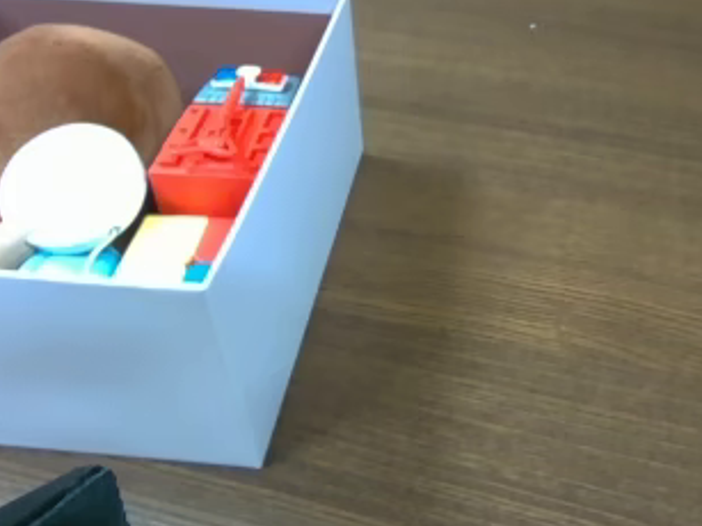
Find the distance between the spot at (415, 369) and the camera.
About 0.296 m from the camera.
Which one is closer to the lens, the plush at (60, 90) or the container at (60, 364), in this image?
The closer one is the container.
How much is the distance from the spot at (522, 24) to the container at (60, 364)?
Just about 0.379 m.
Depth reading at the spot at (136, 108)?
It's 0.314 m away.
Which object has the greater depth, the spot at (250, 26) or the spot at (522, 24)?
It would be the spot at (522, 24).
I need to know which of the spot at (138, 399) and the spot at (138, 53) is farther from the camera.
The spot at (138, 53).
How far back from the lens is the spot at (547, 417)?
It's 0.273 m away.
